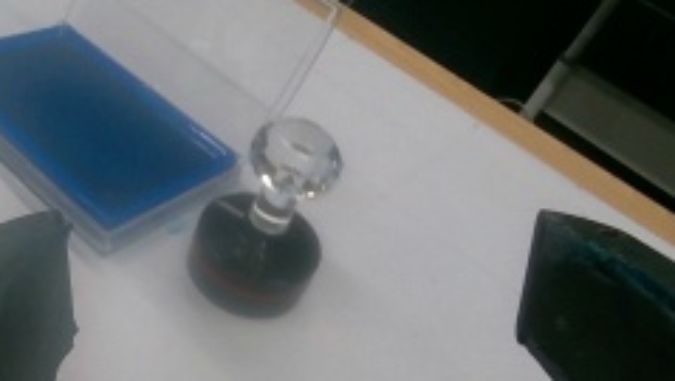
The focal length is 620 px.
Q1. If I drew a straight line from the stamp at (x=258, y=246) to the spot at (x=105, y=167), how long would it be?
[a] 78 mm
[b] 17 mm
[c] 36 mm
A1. a

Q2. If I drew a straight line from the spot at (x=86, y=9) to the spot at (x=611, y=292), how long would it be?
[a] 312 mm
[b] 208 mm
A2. a

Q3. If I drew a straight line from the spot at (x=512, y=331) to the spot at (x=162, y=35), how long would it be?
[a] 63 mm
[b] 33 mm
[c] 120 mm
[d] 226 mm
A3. d

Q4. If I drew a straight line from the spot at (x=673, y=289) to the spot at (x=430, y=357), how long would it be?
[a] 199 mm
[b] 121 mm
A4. a

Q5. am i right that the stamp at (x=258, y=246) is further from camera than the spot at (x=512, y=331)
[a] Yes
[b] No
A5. b

